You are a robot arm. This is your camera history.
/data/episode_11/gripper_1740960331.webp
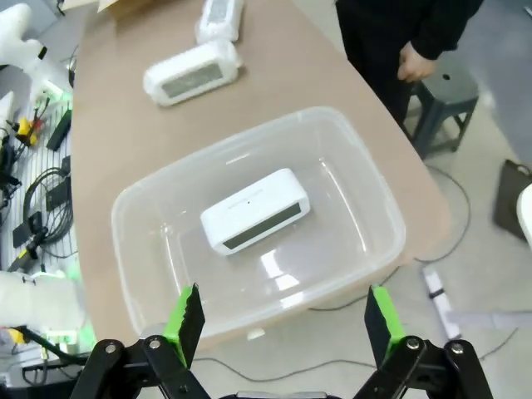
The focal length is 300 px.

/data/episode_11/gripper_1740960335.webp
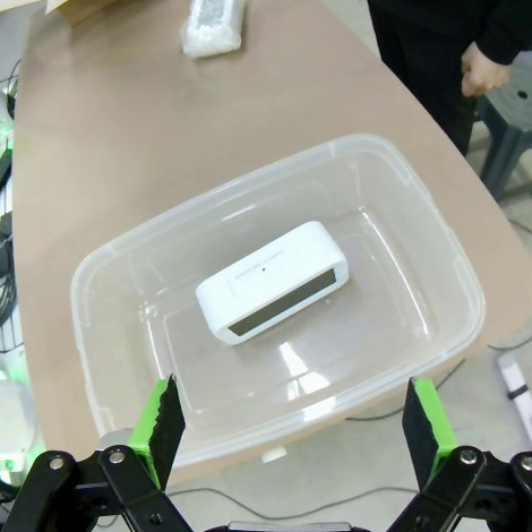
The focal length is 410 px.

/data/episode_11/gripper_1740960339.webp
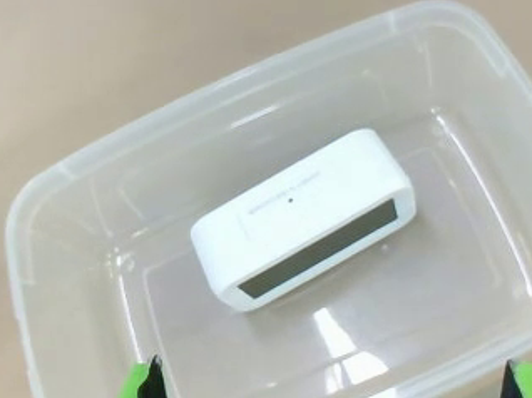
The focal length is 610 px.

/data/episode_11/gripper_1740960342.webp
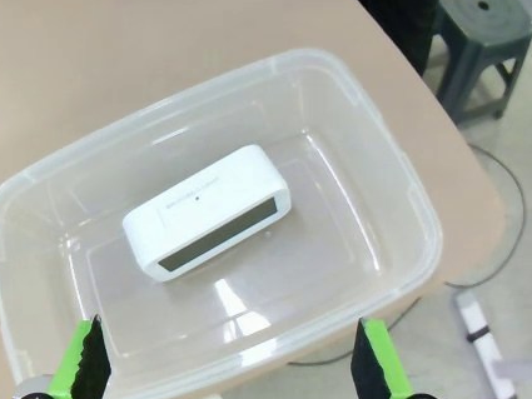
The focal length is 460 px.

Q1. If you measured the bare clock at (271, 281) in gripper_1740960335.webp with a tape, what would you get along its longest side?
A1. approx. 0.133 m

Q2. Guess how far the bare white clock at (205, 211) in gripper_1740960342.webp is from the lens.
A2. approx. 0.352 m

